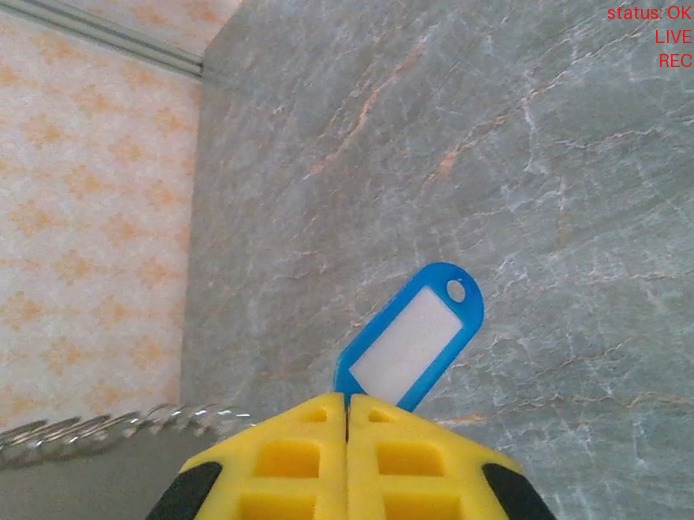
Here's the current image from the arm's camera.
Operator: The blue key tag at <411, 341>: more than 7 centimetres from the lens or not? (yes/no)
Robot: Yes.
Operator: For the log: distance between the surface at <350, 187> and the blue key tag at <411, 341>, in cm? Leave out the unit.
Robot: 28.2
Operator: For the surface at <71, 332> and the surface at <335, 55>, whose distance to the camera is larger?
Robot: surface at <71, 332>
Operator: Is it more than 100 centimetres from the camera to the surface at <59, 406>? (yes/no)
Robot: No.
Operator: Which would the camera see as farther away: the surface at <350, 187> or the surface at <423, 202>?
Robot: surface at <350, 187>
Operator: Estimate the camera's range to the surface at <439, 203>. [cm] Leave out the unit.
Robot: 29.5
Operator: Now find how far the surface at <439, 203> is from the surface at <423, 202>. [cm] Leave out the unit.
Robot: 1.5
